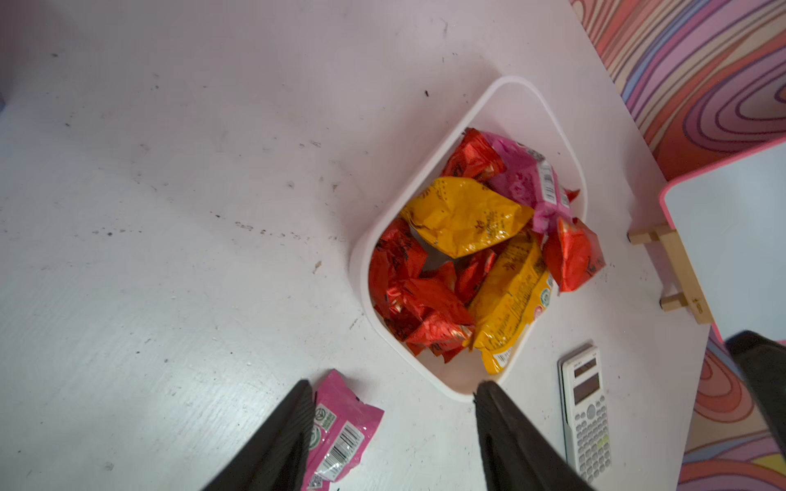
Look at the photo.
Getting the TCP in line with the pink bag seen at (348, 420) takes 3 centimetres left and 11 centimetres down.
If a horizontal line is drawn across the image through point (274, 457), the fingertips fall above it.
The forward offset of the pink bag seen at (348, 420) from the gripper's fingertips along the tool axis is 6 centimetres.
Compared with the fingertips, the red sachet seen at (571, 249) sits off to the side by 13 centimetres right.
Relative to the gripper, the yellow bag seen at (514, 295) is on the right.
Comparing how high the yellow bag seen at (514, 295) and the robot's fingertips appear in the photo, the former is higher.
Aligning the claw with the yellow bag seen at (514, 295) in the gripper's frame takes 9 centimetres right and 4 centimetres down.
